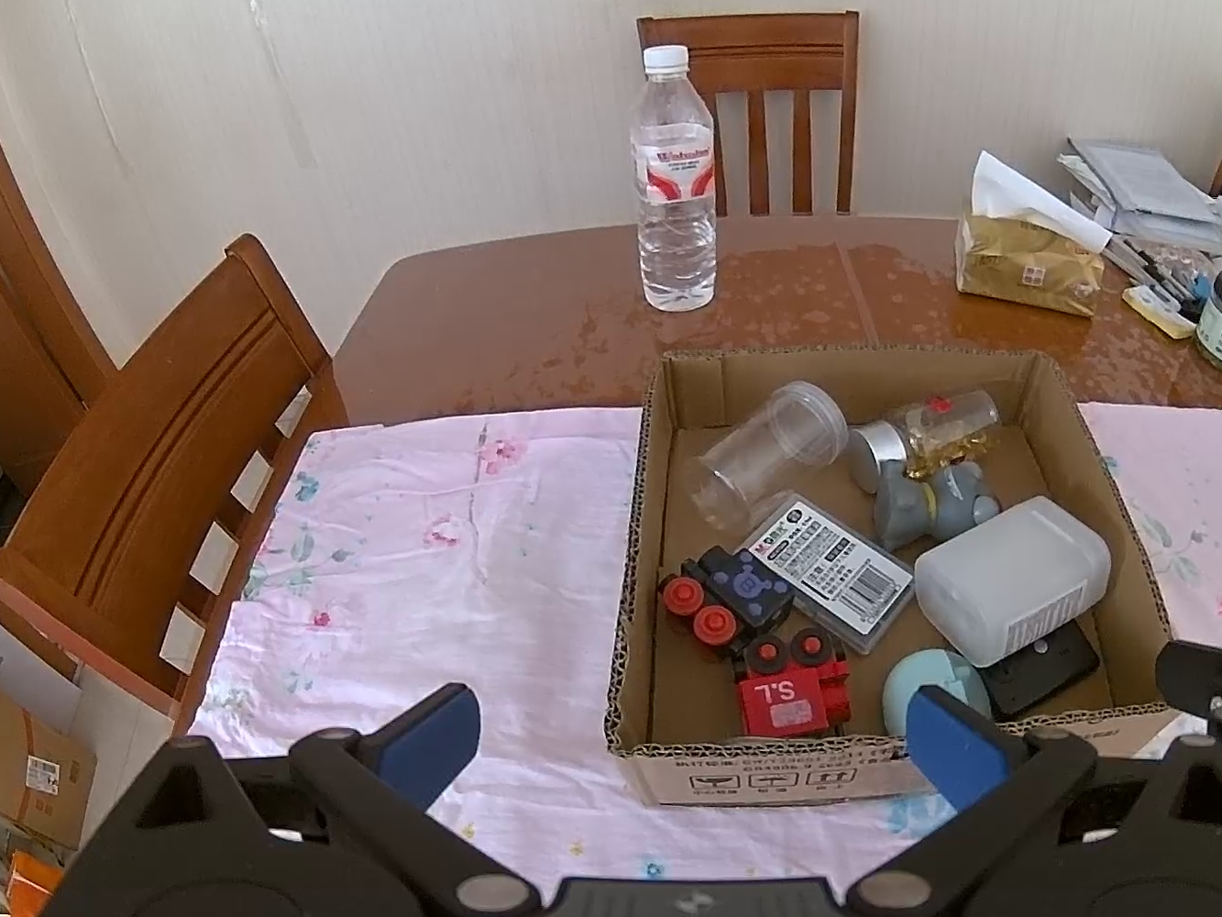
The distance between the lens and the pink floral cloth at (x=445, y=557) is 40 cm.
The scene depth at the white container at (x=1014, y=580) is 29 cm.
Along its longest axis, the flat labelled case at (x=826, y=570) measures 9 cm.
The actual distance between the cardboard box at (x=794, y=772) and the flat labelled case at (x=826, y=570) is close to 12 cm.
